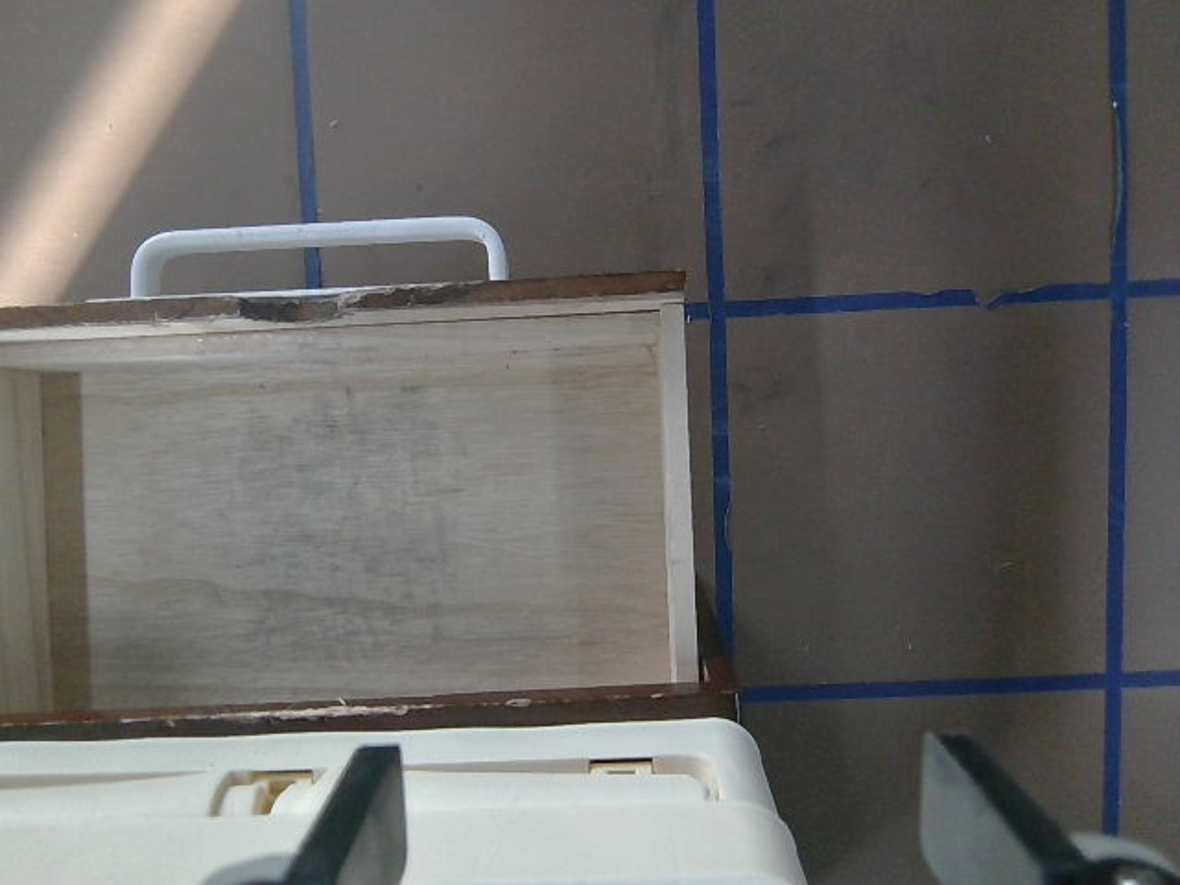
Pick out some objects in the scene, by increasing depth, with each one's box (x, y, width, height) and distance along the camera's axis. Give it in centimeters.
1. white plastic case: [0, 719, 804, 166], 26.0 cm
2. wooden drawer box: [0, 273, 697, 441], 40.8 cm

